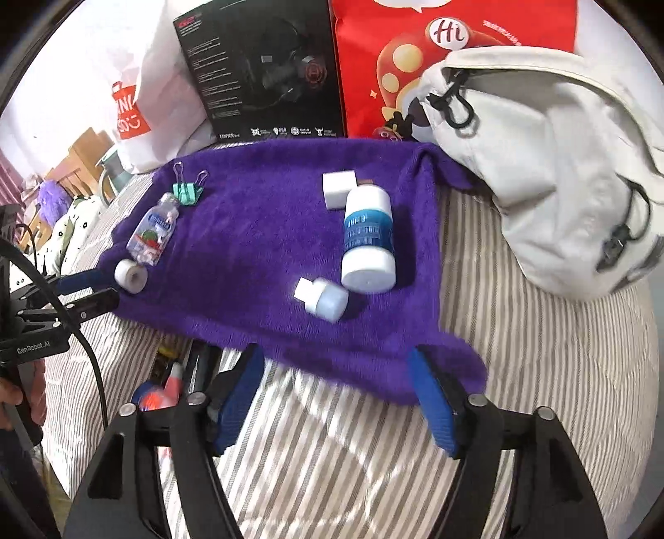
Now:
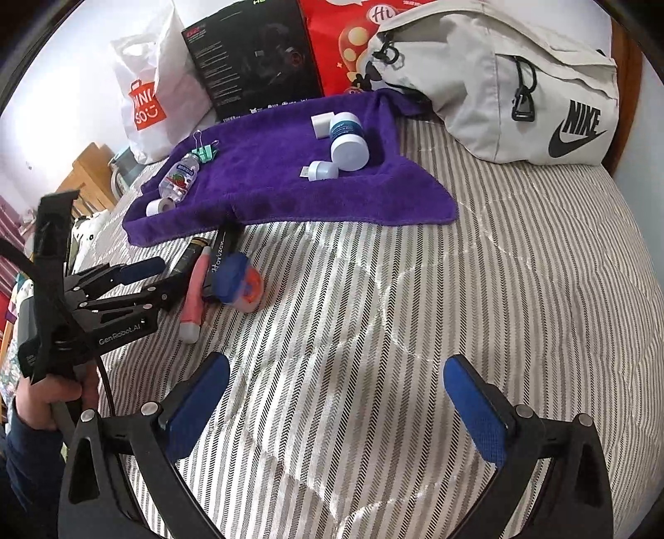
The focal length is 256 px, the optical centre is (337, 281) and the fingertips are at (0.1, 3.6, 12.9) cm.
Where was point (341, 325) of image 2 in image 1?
[324, 508]
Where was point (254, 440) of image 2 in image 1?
out of view
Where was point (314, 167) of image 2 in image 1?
[317, 292]
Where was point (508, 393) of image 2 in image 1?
out of view
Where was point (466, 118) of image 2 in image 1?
[537, 241]
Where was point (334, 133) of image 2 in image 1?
[352, 233]
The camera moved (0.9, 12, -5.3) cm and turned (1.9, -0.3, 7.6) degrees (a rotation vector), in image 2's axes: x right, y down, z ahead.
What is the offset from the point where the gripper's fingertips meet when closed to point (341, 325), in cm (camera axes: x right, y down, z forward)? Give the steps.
Same point in image 1: (324, 508)
Lens distortion: too large to triangulate
Depth ~ 16.3 cm
Right of the camera = (x - centre x) * depth / focal length = (341 - 337) * 16.3 / 256 = 0.3 cm
Down from the camera = (y - centre y) * depth / focal length = (325 - 281) * 16.3 / 256 = 2.8 cm
Offset = (right, down, depth) - fingertips = (0.3, 2.8, 16.3) - (0.1, 3.6, 12.9) = (0.2, -0.8, 3.4) cm
Between the fingers? no
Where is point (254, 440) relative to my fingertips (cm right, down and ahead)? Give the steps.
Same point in image 1: out of view, so can't triangulate
Depth ~ 13.2 cm
Right of the camera ~ -5.2 cm
Down from the camera ~ 10.0 cm
Offset = (right, down, depth) - fingertips = (-5.2, 10.0, 13.2) - (0.1, 3.6, 12.9) = (-5.3, 6.4, 0.3) cm
Between the fingers? no
